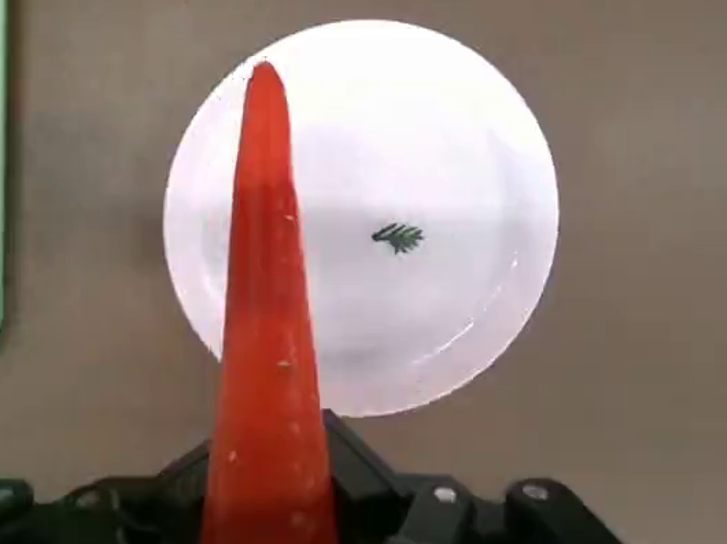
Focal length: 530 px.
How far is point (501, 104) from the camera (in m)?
0.244
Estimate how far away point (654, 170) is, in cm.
27.3
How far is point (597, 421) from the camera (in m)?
0.297
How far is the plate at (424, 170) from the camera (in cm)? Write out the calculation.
Actual size ~ 18.7 cm
Opposite edges: (186, 129), (541, 294)
Size in the image = sqrt((541 - 186)**2 + (294 - 129)**2) = 391 px
Depth = focal length * actual size / size in the image = 530 * 18.7 / 391 = 25.3 cm
